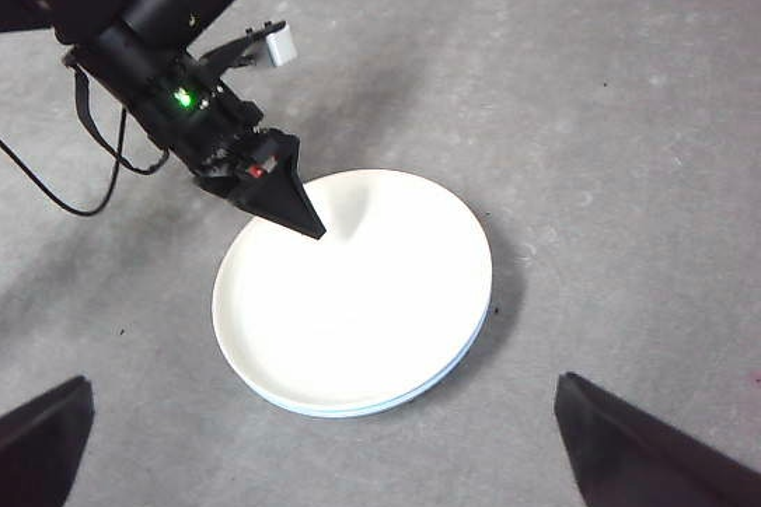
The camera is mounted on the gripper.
The width of the blue plate @ (456, 356) is 20.1 cm.
Of the blue plate @ (456, 356) and the desk @ (594, 79), the one sitting further away is the desk.
